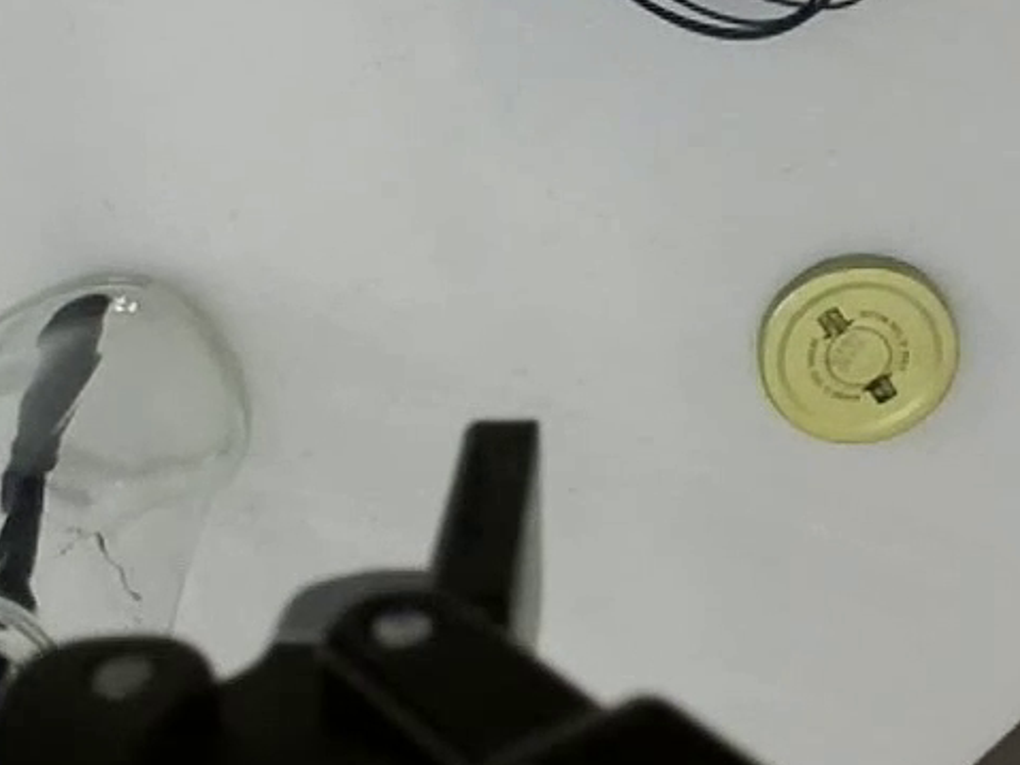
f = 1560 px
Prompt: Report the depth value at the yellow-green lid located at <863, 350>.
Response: 52.0 cm.

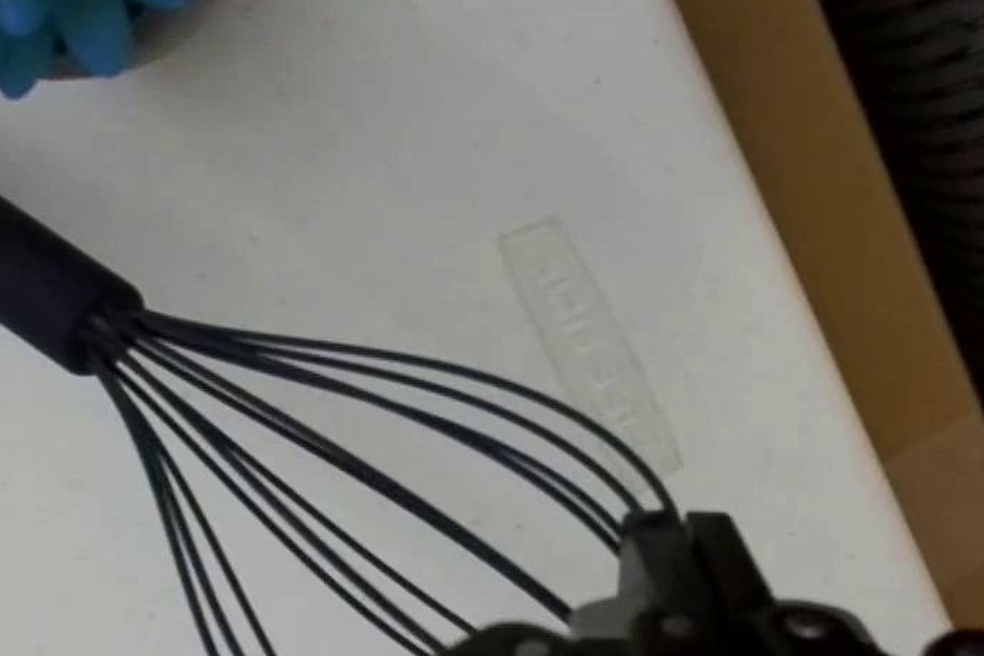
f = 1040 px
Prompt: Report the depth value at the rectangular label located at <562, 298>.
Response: 26.7 cm.

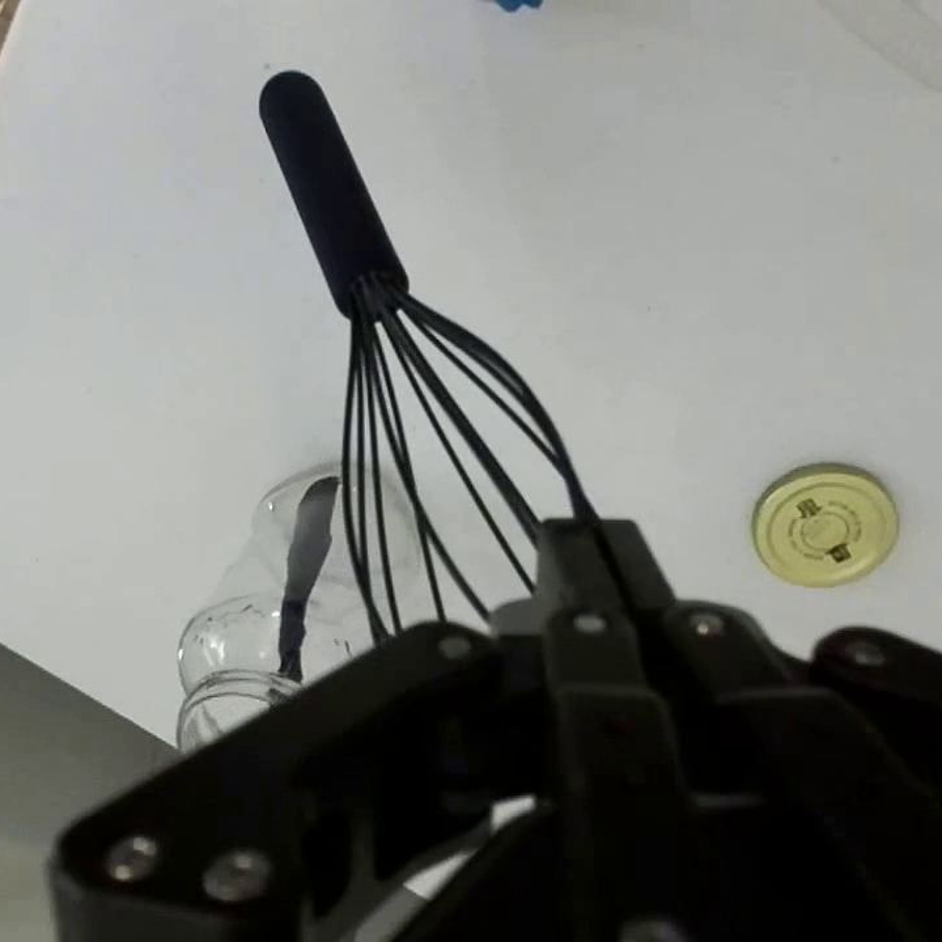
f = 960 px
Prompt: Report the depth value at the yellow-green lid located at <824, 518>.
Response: 47.3 cm.

